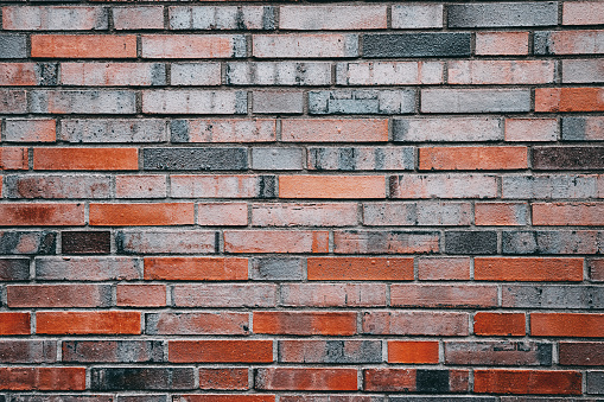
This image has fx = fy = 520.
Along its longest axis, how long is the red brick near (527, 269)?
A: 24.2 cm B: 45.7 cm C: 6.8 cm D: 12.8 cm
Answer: A
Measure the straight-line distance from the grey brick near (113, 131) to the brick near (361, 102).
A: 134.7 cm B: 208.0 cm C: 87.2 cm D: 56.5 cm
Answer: D
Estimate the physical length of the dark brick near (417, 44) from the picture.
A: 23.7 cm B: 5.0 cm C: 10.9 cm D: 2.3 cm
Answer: A
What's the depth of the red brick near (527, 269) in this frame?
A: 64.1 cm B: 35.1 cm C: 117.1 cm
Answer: C
